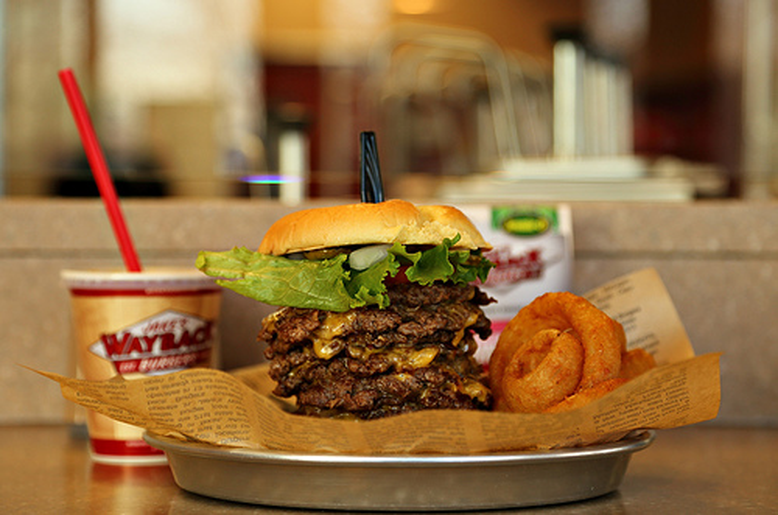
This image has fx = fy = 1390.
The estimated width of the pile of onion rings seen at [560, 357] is 7.9 centimetres.
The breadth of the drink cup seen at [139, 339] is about 8.3 centimetres.
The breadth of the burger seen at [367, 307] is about 11.1 centimetres.
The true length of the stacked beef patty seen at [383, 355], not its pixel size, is 11.0 centimetres.
